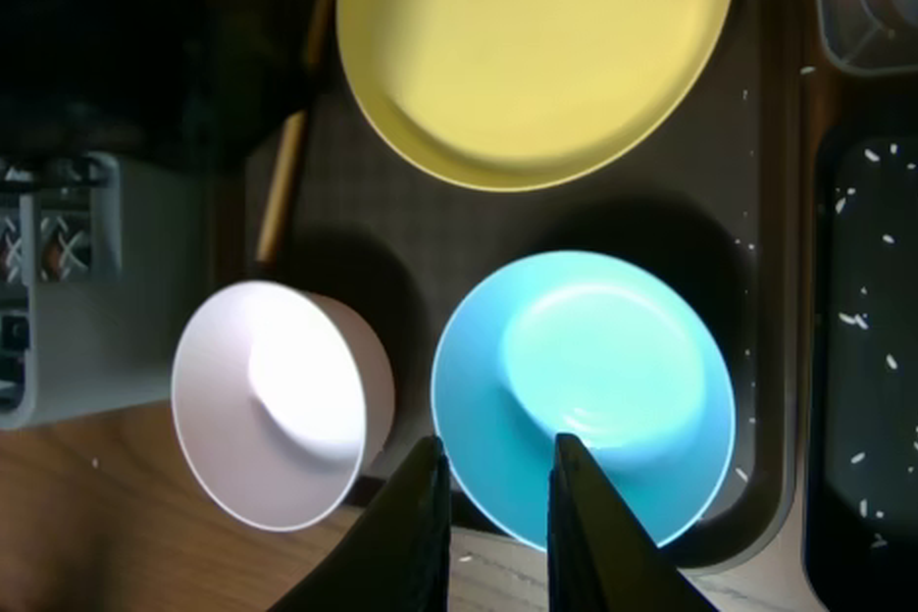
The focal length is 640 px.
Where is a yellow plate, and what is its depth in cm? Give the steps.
Position in the image: (532, 14)
Edges: (340, 48), (713, 48)
Size in pixels = 713 − 340 = 373 px
Physical size ≈ 17.6 cm
Distance from the camera = focal length × physical size ÷ size in pixels = 640 × 17.6 ÷ 373 = 30.2 cm
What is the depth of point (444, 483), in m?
0.095
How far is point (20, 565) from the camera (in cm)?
45.7
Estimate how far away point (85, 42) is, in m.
0.204
